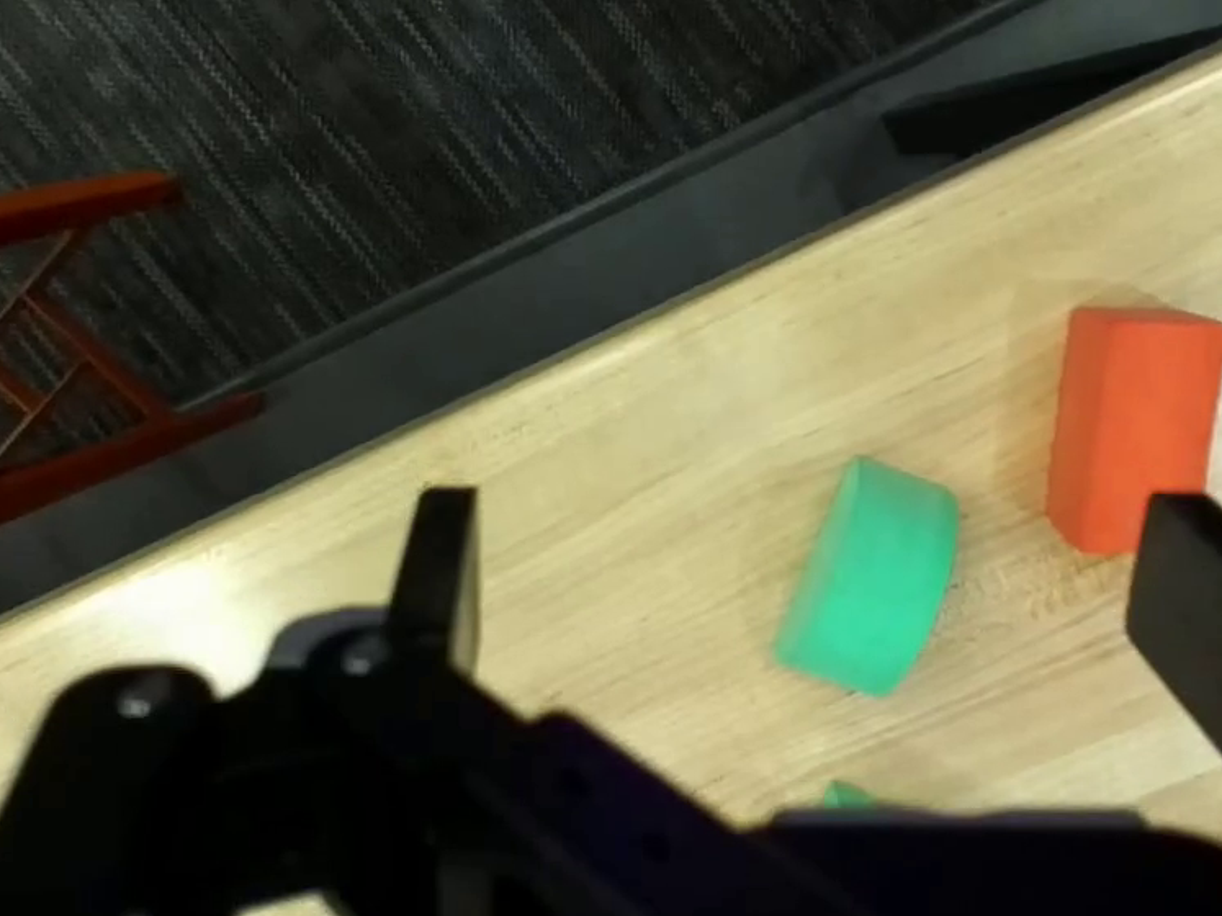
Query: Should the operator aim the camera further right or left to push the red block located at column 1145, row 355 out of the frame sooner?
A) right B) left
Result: B
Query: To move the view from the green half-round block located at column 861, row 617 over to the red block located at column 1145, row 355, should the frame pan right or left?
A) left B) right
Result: B
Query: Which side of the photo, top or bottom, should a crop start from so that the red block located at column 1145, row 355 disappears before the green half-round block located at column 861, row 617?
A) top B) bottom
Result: A
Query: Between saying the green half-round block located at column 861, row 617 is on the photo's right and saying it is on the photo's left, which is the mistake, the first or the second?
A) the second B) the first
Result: A
